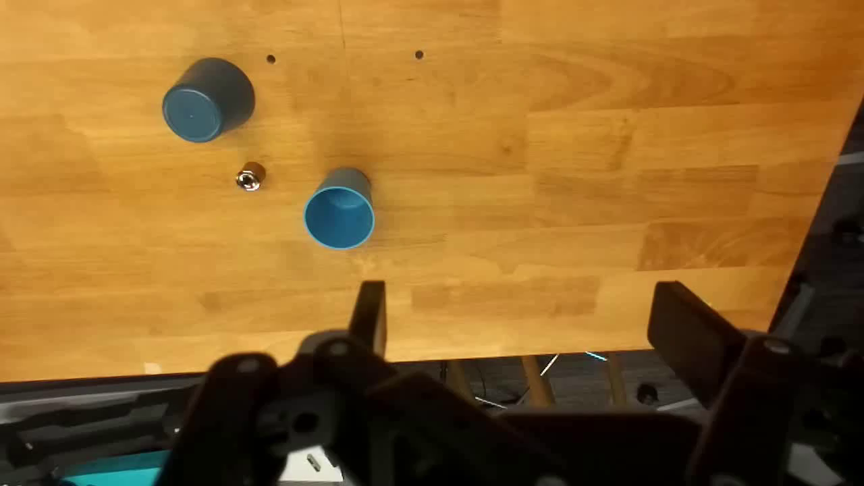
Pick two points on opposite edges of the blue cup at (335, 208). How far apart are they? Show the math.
Real span ≈ 8.2 cm
Endpoints: (304, 208), (372, 208)
Span in the image = 372 - 304 = 68 px
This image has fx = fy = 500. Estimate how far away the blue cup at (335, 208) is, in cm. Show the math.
Depth = focal length × real span / span in the image = 500 × 8.2 / 68 = 60.3 cm
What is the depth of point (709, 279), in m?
0.707
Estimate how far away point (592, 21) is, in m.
0.528
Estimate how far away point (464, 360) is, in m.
1.711
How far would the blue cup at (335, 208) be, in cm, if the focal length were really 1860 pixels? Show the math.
Depth = focal length × real span / span in the image = 1860 × 8.2 / 68 = 224.3 cm
